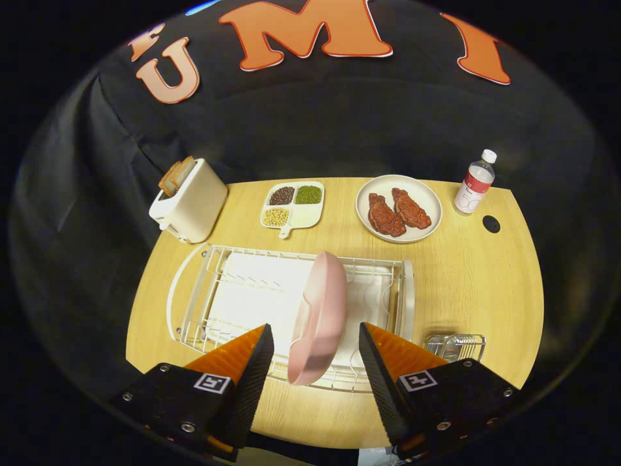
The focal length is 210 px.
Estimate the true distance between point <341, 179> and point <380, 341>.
Around 0.491 metres.
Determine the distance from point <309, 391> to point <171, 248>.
Approximately 0.557 metres.
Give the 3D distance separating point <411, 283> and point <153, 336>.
It comes to 0.612 metres.
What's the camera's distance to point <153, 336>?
Somewhere near 0.378 metres.
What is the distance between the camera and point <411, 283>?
The camera is 0.247 metres from point <411, 283>.
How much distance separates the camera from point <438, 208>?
It's 0.397 metres away.
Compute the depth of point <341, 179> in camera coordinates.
Roughly 0.536 metres.
